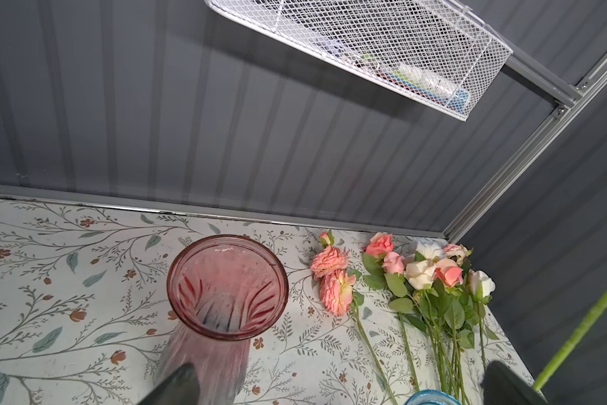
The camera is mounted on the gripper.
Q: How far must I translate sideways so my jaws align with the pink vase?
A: Looks like 10.8 centimetres to the left.
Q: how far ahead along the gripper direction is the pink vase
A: 16.4 centimetres more.
